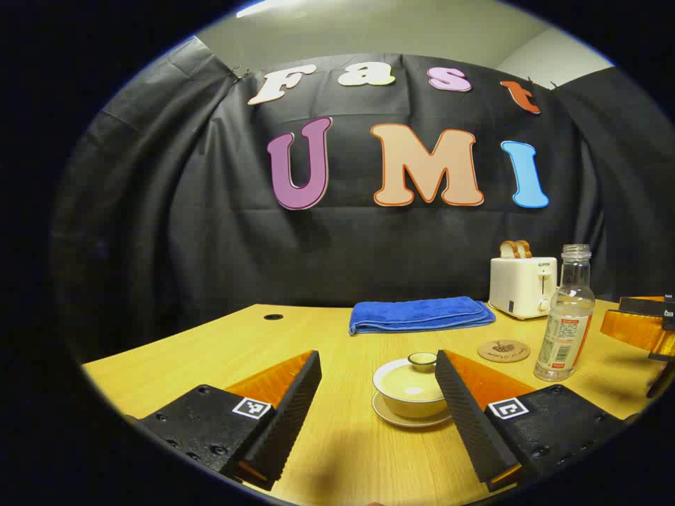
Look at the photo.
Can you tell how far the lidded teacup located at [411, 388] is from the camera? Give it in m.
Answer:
0.145
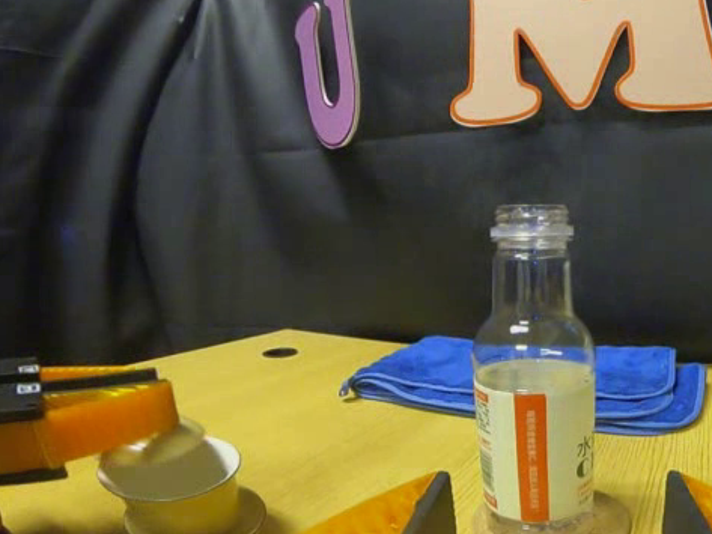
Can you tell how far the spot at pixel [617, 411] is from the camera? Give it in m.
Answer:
0.323
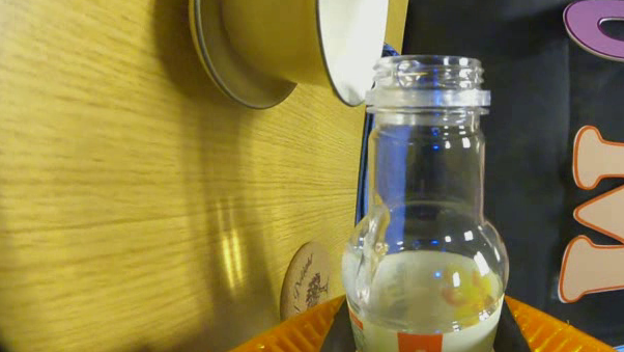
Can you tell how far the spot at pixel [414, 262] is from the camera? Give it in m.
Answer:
0.087
